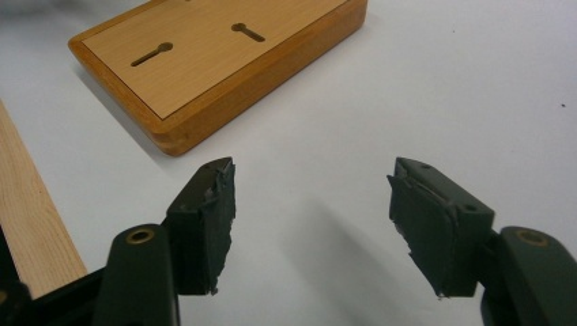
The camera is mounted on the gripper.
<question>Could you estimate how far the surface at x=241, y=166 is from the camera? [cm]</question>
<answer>I'd estimate 15.5 centimetres.</answer>
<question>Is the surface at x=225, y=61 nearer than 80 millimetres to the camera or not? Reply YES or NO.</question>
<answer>NO</answer>
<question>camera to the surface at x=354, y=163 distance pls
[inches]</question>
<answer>Somewhere near 6.0 inches.</answer>
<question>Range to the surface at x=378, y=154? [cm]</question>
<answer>I'd estimate 15.4 centimetres.</answer>
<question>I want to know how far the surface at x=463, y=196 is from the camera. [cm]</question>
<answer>7.2 centimetres from the camera.</answer>
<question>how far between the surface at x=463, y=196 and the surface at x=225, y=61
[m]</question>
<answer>roughly 0.142 metres</answer>
